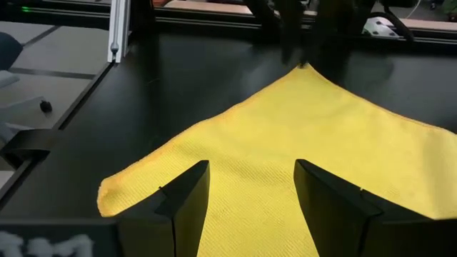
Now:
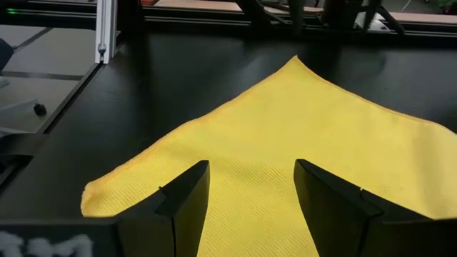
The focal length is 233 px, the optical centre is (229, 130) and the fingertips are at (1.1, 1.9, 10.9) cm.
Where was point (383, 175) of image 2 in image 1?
[392, 179]
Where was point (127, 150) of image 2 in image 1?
[140, 148]
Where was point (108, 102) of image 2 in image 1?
[119, 101]
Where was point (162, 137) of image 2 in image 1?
[175, 136]
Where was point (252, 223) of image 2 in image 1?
[262, 223]
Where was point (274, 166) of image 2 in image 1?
[284, 167]
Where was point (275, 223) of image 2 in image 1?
[287, 223]
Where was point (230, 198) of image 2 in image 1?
[240, 198]
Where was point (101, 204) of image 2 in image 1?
[116, 200]
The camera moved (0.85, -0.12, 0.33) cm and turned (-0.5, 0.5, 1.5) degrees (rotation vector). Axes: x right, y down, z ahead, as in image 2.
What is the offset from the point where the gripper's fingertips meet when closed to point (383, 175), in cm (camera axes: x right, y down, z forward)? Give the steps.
In image 1: (392, 179)
Lens distortion: small
Corrected for the turn = (392, 179) rotated by (0.5, -0.5, -1.5) degrees = (390, 172)
Disparity in x = 390 - 383 = 7 px, too small to triangulate
Depth: about 20.0 cm
Right of the camera: about 13.3 cm
Down from the camera: about 4.0 cm
Offset = (right, down, depth) - fingertips = (13.3, 4.0, 20.0) - (1.1, 1.9, 10.9) = (12.2, 2.1, 9.1) cm
Would the fingertips close on that exact spot? no
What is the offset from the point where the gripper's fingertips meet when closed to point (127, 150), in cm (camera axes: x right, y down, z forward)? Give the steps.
In image 1: (140, 148)
Lens distortion: small
Corrected for the turn = (140, 148) rotated by (0.5, -0.5, -1.5) degrees = (138, 148)
Disparity in x = 138 - 127 = 11 px
Pixels from centre = 138 - 229 = -91 px
Depth = (focal length * move right - pixels from centre * move ahead) / disparity = (233 * 0.85 - (-91) * 0.33) / 11 = (198.05 - (-30.03)) / 11 = 228.08 / 11 = 20.7 cm
Right of the camera: about -9.2 cm
Down from the camera: about 1.9 cm
Offset = (right, down, depth) - fingertips = (-9.2, 1.9, 20.7) - (1.1, 1.9, 10.9) = (-10.3, 0.0, 9.8) cm
Would the fingertips close on that exact spot? no
